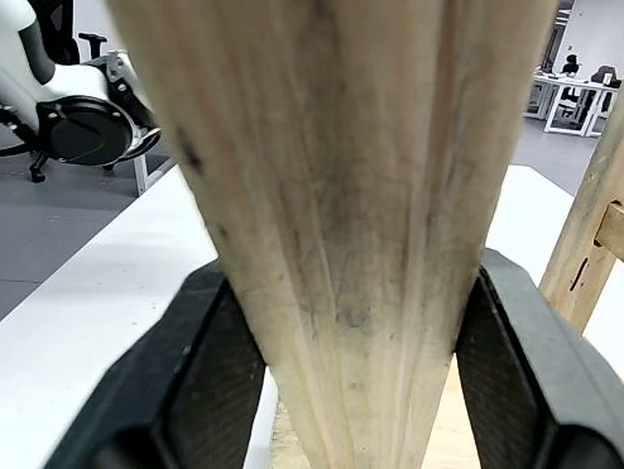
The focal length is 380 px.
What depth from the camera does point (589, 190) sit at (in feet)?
0.727

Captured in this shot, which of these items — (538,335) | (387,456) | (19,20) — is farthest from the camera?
(19,20)

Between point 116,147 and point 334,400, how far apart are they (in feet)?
1.136

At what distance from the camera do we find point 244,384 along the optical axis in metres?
0.074

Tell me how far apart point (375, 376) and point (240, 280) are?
3.7 cm

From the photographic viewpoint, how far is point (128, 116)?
0.353 meters

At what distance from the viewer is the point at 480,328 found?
0.214ft

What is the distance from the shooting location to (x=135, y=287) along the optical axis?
36.6cm

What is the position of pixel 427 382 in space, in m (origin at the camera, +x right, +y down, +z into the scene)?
(0.026, 0.033, 0.084)

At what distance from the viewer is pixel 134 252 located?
41.9cm

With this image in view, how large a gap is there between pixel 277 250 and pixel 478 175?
3.2cm

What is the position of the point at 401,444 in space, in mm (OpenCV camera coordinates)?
(24, 57, 103)

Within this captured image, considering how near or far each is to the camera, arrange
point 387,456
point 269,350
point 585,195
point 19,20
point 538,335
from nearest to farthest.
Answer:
1. point 538,335
2. point 269,350
3. point 387,456
4. point 585,195
5. point 19,20

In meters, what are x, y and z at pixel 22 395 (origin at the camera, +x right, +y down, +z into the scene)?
(-0.183, 0.102, 0.263)

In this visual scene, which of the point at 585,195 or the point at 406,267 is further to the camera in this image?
the point at 585,195

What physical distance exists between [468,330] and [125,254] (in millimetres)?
405

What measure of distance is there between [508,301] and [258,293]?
0.042 m

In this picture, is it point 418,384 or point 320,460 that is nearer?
point 418,384

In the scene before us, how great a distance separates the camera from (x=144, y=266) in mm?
396

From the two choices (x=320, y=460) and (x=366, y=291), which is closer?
(x=366, y=291)

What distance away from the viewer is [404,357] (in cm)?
7.6

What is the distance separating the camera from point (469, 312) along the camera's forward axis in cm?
7.1

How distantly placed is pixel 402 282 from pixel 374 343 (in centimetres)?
1.7
